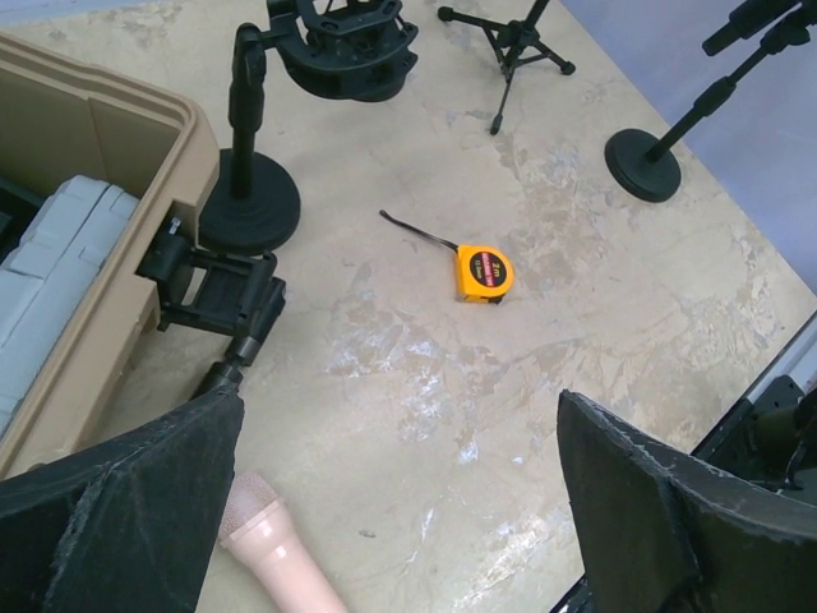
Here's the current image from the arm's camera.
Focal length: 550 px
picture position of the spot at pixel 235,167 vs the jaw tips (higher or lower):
Higher
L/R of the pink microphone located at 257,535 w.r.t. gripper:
Left
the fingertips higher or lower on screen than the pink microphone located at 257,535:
Higher
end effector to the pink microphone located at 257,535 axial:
5 centimeters
